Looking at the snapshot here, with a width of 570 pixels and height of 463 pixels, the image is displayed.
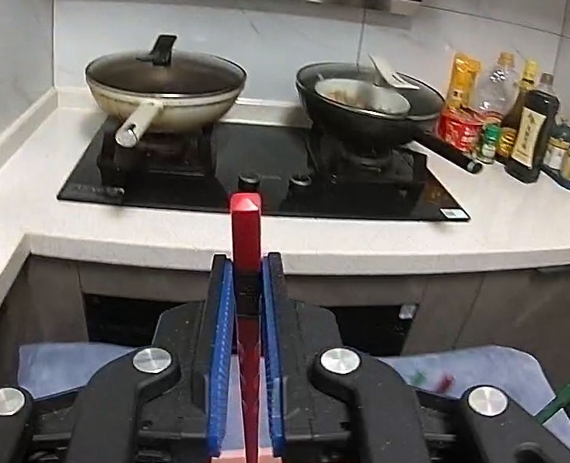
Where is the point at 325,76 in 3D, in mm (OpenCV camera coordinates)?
(93, -342, 1023)

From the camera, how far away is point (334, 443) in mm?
73

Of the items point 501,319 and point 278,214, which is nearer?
point 278,214

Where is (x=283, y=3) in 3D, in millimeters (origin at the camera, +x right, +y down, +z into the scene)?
(2, -552, 1071)

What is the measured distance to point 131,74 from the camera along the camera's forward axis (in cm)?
82.1

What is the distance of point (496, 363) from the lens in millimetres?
636

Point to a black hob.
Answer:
[267, 174]

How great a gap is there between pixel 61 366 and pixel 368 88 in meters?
0.856

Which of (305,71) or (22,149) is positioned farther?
(305,71)

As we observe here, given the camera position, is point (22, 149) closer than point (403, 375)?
No

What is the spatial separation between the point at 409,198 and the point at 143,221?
0.504 meters

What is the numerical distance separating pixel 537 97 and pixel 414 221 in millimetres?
488

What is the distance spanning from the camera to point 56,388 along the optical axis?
19.68 inches

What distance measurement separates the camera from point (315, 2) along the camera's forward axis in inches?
42.48

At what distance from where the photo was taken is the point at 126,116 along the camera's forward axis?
2.619 feet

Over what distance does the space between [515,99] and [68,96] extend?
1192 mm

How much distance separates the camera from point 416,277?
0.815 m

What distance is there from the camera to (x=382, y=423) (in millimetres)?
70
